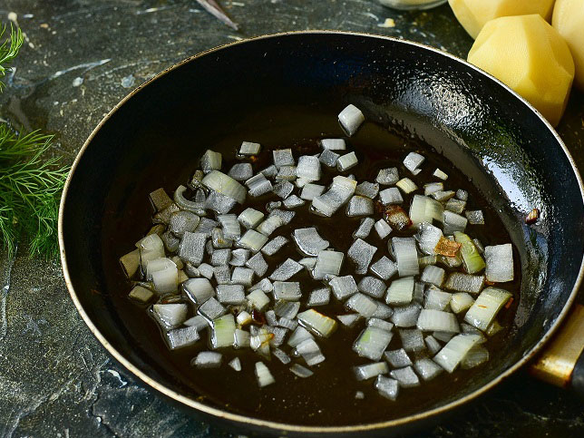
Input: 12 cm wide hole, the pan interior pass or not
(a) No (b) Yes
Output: a
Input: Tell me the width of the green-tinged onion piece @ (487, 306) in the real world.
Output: 1.1 cm
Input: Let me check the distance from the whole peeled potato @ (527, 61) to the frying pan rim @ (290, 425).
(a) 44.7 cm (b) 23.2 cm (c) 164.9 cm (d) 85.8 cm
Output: b
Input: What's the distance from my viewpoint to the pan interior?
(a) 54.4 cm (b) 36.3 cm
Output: a
